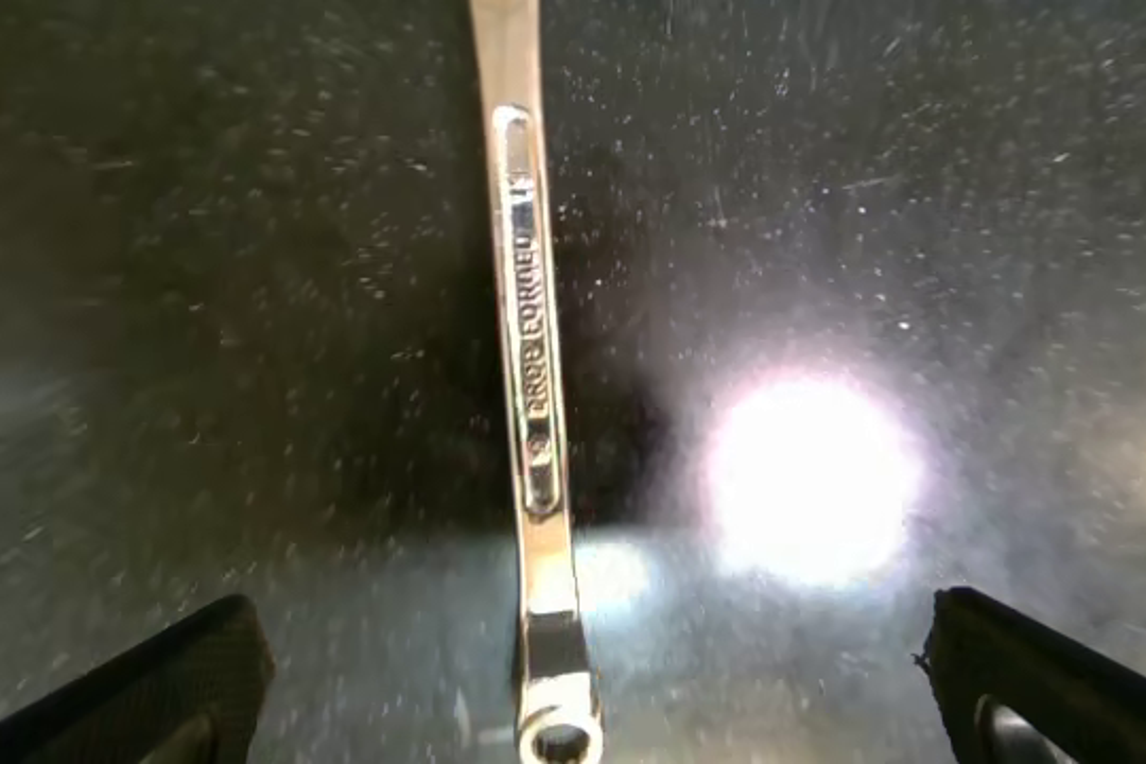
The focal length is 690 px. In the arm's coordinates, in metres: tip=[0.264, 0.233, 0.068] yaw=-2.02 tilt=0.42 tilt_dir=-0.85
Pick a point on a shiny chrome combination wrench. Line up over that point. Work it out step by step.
Shiny chrome combination wrench: at (546, 733)
Spot straight below the gripper: (553, 517)
Gap right in the picture ≈ -0.002 m
Gap up in the picture ≈ -0.050 m
Picture right, in the arm's axes = (cos(yaw), sin(yaw)) = (cos(-2.02), sin(-2.02)) = (-0.434, -0.901)
Picture up, in the arm's axes = (-sin(yaw), cos(yaw)) = (0.901, -0.434)
Move = gap right × picture right + gap up × picture up = -0.002 × (-0.434, -0.901) + (-0.050) × (0.901, -0.434) = (-0.044, 0.024) m
New position = tip + move = (0.264, 0.233) + (-0.044, 0.024) = (0.220, 0.257) m
Distance to move = √((-0.044)² + 0.024²) = 0.050 m
Already lined up (within 0.02 m)? 0.050 ≥ 0.02, so no
